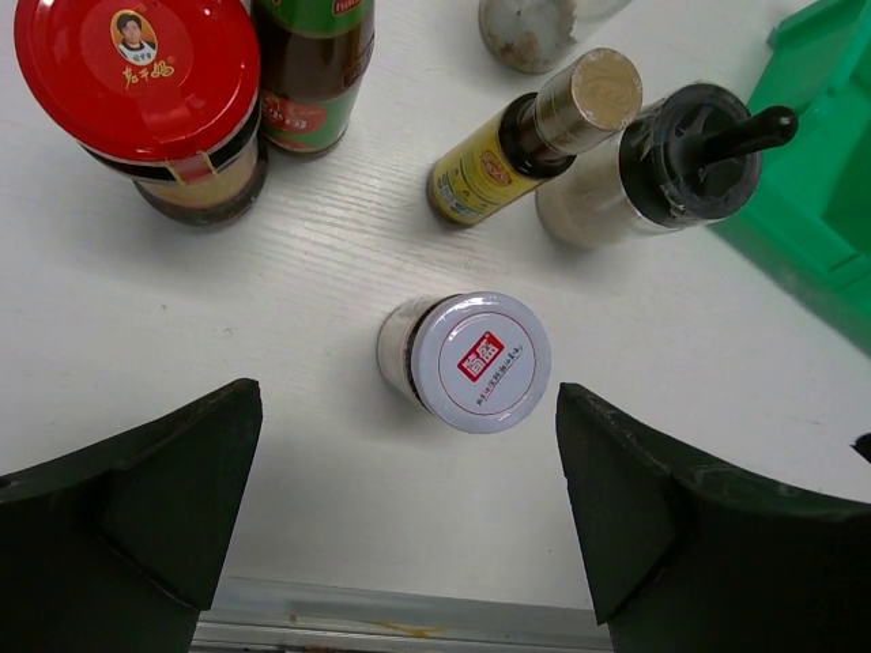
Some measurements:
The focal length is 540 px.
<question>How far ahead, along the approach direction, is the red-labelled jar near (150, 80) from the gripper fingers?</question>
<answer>about 7.3 cm</answer>
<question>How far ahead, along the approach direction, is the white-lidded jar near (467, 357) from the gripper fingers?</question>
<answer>about 5.3 cm</answer>
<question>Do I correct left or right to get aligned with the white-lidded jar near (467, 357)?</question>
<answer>right</answer>
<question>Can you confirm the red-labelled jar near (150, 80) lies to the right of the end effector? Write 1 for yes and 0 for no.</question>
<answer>0</answer>
